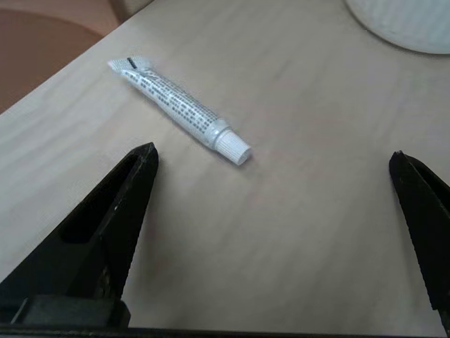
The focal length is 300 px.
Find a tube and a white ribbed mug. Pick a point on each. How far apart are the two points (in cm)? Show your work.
Tube: pixel (206, 127), depth: about 13.8 cm
White ribbed mug: pixel (431, 26), depth: about 15.3 cm
Offset in the image plane: about 12.5 cm
Depth offset = 15.3 - 13.8 = 1.5 cm
Total distance = sqrt(offset in the image plane^2 + depth offset^2) = sqrt(12.5^2 + 1.5^2) = 12.6 cm
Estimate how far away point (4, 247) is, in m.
0.127
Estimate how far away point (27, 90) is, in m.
0.157
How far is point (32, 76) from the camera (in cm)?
16.0
